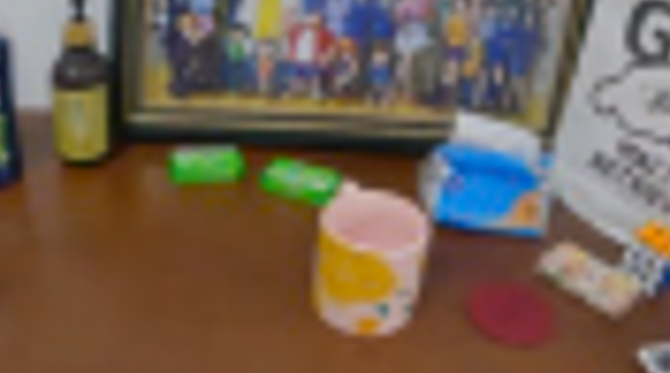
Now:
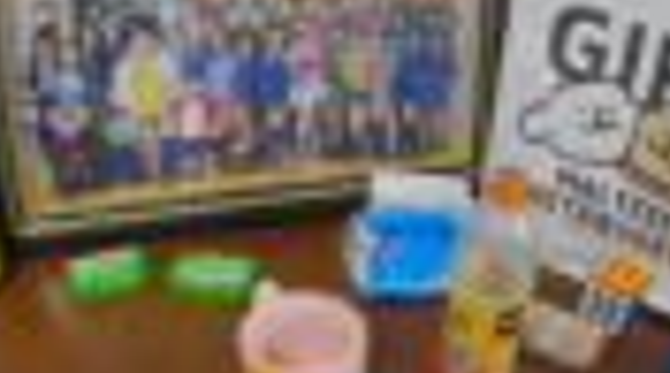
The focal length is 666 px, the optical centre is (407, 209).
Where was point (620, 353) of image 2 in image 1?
[649, 310]
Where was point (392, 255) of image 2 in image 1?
[462, 187]
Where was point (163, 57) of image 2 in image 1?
out of view
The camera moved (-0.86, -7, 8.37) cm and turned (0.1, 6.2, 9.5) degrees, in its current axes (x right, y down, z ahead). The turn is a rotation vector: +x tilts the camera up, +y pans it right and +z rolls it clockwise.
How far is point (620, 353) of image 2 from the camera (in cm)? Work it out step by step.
Match in image 1: (649, 310)
Lens distortion: too large to triangulate
Depth by eye ~ 62.8 cm
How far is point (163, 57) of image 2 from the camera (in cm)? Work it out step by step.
Match in image 1: out of view, so can't triangulate
Depth by eye ~ 66.0 cm
